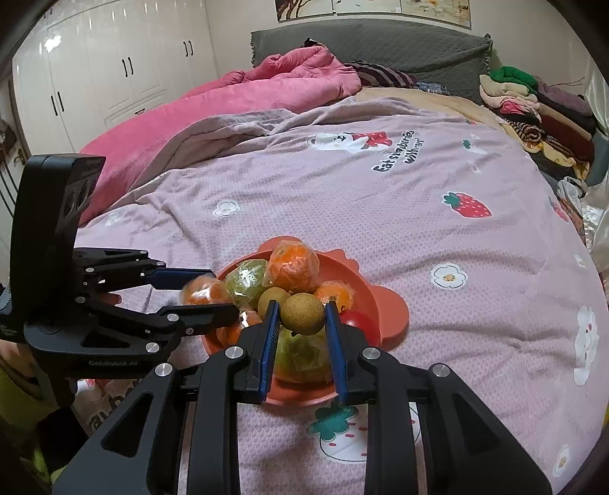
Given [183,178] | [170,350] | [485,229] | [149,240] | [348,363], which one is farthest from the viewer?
[183,178]

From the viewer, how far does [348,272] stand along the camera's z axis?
0.636ft

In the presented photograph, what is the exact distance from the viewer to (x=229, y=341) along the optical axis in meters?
0.148

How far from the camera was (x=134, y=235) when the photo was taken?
299mm

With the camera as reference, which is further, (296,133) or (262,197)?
(296,133)

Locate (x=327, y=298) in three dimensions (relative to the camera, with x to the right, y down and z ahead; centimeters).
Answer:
(1.8, 3.3, 16.1)

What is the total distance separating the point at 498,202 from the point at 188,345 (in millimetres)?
436

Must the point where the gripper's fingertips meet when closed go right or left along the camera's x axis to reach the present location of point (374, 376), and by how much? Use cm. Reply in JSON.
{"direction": "right", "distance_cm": 2.3}

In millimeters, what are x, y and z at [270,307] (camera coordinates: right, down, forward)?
(-16, 28, 114)

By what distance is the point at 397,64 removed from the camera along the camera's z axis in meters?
1.231

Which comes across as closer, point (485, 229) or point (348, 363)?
point (348, 363)

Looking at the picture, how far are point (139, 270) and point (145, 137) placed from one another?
41.9 cm

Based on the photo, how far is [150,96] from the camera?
5.291 ft

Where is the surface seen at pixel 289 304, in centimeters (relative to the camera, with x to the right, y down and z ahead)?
(-0.6, 2.7, 11.5)

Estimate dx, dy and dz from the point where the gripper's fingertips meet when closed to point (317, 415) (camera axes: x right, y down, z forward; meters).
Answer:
(0.009, 0.077, 0.003)

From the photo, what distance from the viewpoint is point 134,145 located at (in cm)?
37.2

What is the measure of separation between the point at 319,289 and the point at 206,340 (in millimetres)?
96

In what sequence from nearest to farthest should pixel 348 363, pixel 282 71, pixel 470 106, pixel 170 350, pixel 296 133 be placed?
pixel 348 363 < pixel 170 350 < pixel 296 133 < pixel 470 106 < pixel 282 71

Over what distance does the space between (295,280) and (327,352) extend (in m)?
0.055

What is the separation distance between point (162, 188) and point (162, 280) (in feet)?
0.948

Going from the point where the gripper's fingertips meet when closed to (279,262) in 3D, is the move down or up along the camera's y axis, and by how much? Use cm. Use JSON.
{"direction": "up", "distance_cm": 2.8}

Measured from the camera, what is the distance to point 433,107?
700 millimetres

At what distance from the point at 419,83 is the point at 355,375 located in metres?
1.835

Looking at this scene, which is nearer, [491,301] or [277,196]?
[491,301]

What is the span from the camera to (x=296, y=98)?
1.919 feet

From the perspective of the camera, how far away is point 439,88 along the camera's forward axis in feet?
3.740

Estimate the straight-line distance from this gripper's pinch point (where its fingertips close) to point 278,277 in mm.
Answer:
43
